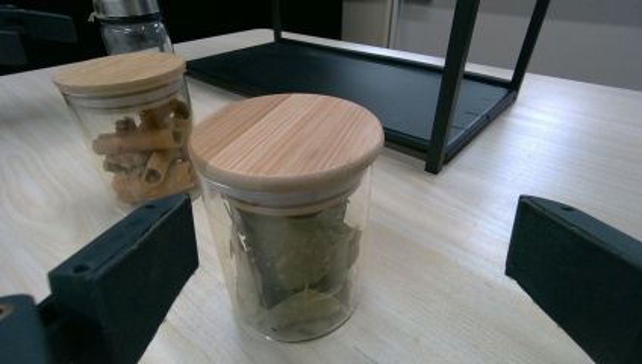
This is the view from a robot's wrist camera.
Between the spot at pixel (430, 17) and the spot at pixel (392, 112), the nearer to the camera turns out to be the spot at pixel (392, 112).
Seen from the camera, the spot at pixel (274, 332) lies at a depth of 13.1 centimetres.
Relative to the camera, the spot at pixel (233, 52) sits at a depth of 53.9 centimetres.
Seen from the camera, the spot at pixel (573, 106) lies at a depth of 36.1 centimetres.
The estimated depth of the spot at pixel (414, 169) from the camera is 24.7 centimetres.
